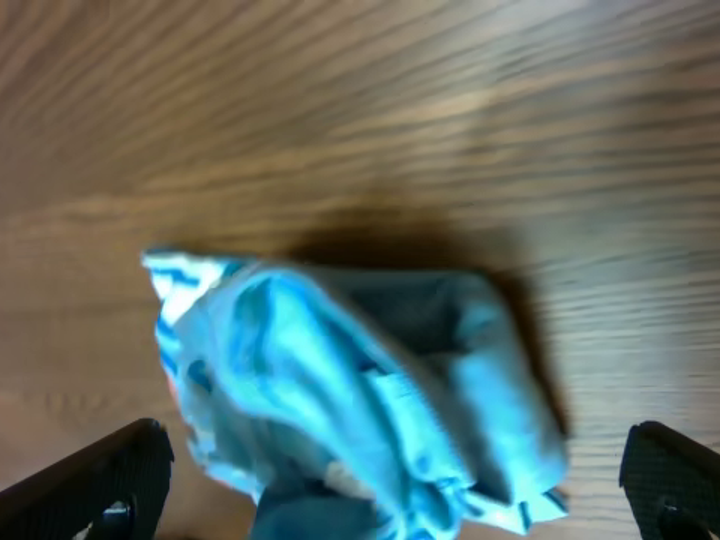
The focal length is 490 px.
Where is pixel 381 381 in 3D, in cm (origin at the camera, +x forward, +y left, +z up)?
(17.5, -0.8, -4.0)

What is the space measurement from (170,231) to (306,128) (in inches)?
4.90

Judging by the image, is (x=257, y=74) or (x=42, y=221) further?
(x=42, y=221)

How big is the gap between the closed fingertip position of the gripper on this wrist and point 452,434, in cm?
8.8

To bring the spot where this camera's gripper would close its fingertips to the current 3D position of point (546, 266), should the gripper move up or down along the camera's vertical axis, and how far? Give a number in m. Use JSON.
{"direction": "up", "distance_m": 0.036}

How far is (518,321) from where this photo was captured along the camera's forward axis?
8.50 inches

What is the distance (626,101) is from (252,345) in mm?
155

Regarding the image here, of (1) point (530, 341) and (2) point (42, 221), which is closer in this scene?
(1) point (530, 341)

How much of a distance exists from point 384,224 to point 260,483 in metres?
0.143

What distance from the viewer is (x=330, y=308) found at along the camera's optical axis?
0.546 ft

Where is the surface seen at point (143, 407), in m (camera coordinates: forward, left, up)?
(0.422, 0.181, -0.115)

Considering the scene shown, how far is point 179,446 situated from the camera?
16.80 inches

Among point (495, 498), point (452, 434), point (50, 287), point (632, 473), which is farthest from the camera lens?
point (50, 287)

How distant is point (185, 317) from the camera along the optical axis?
0.272 m

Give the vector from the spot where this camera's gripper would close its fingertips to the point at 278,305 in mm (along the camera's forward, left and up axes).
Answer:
(78, 35, 22)

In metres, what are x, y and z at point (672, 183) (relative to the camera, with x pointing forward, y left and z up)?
(0.161, -0.109, 0.030)

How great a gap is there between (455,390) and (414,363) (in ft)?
0.067

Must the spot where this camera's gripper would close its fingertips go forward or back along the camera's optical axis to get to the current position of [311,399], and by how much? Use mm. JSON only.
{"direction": "forward", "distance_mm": 85}

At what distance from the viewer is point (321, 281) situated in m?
0.169

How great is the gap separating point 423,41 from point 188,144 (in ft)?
0.454

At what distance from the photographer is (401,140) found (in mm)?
201

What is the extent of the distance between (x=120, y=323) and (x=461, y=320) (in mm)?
281

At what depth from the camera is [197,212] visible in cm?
27.8

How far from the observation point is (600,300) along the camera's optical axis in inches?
7.61

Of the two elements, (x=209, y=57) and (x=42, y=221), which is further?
(x=42, y=221)

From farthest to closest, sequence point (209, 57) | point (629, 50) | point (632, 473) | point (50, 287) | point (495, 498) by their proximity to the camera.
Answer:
point (50, 287) → point (209, 57) → point (495, 498) → point (629, 50) → point (632, 473)

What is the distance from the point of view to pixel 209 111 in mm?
241
